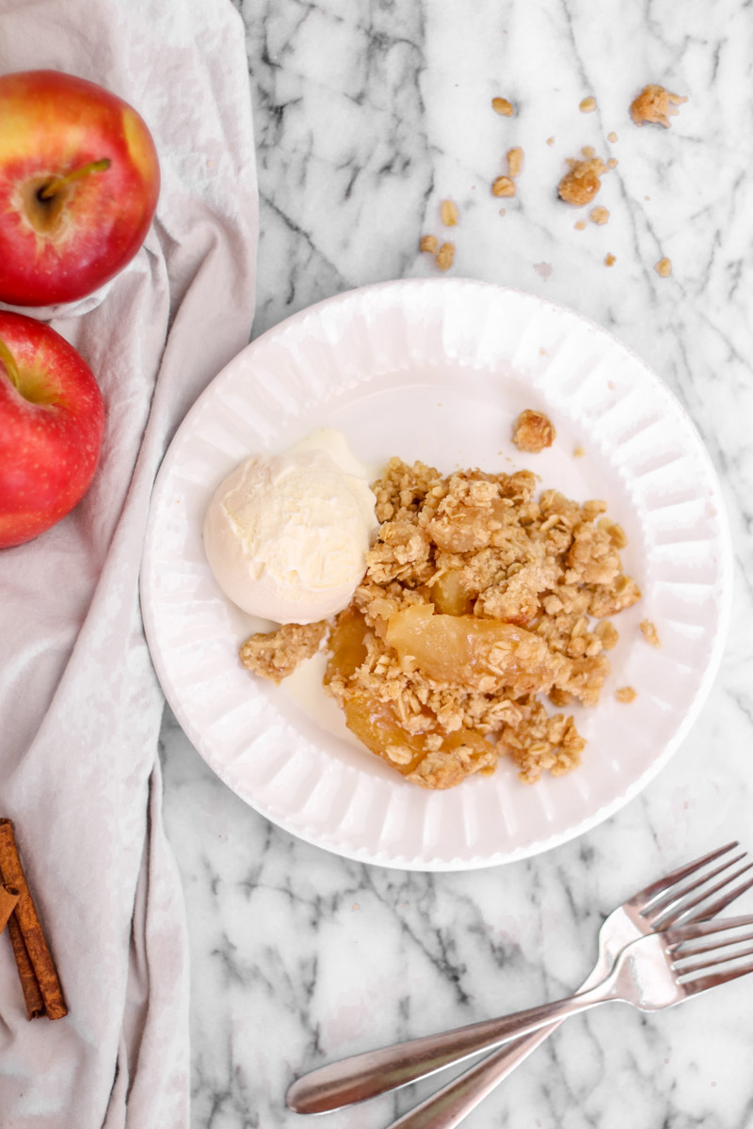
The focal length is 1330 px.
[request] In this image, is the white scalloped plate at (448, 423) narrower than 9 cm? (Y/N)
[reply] N
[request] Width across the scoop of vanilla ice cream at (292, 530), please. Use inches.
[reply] Measured across, the scoop of vanilla ice cream at (292, 530) comes to 2.2 in.
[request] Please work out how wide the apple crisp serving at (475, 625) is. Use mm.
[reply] The width across the apple crisp serving at (475, 625) works out to 106 mm.
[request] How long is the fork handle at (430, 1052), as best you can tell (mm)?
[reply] The object referred to as the fork handle at (430, 1052) is roughly 119 mm long.
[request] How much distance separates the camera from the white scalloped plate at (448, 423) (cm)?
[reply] Seen from the camera, the white scalloped plate at (448, 423) lies at a depth of 47.2 cm.
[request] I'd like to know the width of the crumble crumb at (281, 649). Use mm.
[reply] Measured across, the crumble crumb at (281, 649) comes to 16 mm.
